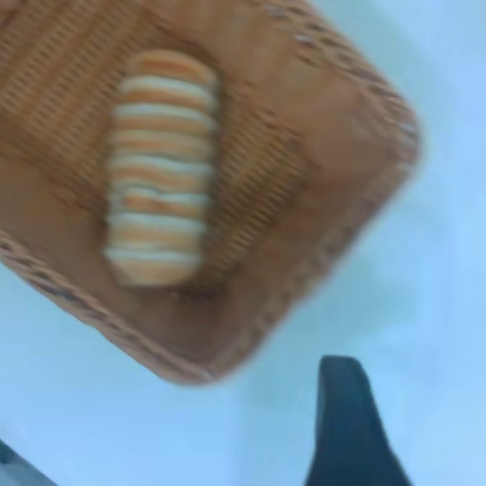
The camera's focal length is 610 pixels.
**After a pan to centre the basket located at 9,81 that stops halfway, on which side of centre does the basket located at 9,81 remain, right or left?**
Left

**The basket located at 9,81 lands on which side, right or left, if the image is flipped top-to-bottom?**
Left

